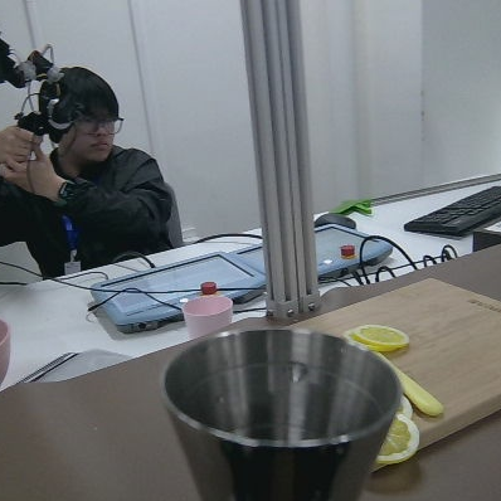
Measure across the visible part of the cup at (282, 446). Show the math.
Real span ≈ 3.6 cm
Edges: (181, 446), (380, 446)
Span in pixels = 380 - 181 = 199 px
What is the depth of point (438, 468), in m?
0.460
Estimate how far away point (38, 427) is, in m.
0.567
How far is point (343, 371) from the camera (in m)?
0.123
